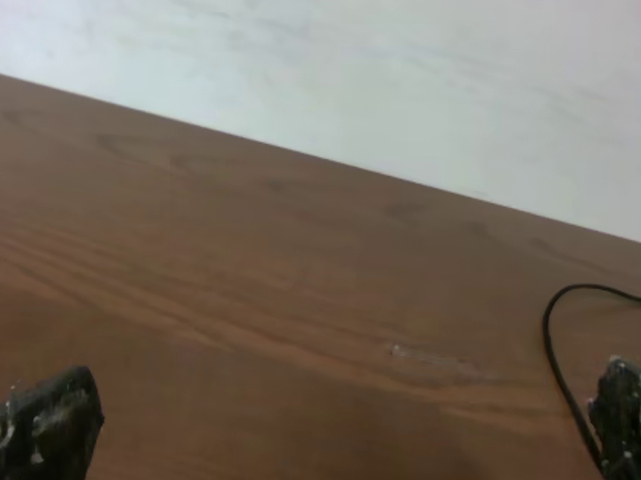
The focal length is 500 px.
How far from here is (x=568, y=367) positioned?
1.227ft

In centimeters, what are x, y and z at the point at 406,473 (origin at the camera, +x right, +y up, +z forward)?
(4.8, -13.0, 27.5)

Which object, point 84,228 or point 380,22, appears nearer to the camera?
point 84,228

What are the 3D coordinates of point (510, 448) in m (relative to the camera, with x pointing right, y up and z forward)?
(0.117, -0.129, 0.301)

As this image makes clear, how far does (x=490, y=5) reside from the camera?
0.51m

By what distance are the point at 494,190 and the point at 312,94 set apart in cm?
25.1

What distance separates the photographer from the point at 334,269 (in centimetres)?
42.9

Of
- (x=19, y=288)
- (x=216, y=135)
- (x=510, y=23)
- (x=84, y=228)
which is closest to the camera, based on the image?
(x=19, y=288)

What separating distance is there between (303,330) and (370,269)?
0.11 metres

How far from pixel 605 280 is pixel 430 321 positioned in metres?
0.23

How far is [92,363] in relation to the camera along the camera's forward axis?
302mm

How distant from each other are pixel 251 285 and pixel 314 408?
12.2 cm

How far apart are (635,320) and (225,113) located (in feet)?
1.66

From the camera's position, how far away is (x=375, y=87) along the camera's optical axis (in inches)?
22.55

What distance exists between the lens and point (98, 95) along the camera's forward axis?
2.137ft

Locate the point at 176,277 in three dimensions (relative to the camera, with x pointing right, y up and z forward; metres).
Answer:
(-0.109, -0.028, 0.382)

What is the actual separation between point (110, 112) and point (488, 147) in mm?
467

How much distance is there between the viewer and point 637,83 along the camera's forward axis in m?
0.51

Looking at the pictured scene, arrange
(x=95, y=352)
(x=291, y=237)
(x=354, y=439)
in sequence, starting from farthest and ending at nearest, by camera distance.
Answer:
(x=291, y=237) → (x=95, y=352) → (x=354, y=439)

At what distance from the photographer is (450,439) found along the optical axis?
0.982 feet

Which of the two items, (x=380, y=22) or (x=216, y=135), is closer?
(x=380, y=22)

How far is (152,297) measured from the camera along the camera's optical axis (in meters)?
0.36

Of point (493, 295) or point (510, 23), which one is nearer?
point (493, 295)
